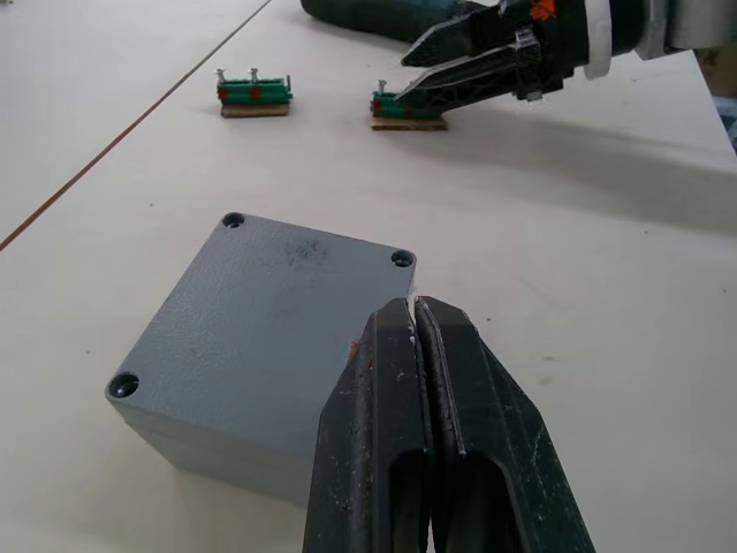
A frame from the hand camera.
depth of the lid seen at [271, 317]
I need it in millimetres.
~136 mm

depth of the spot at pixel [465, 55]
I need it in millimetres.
~292 mm

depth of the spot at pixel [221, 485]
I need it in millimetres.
~153 mm

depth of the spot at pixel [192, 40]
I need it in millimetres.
~368 mm

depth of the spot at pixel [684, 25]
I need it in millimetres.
~237 mm

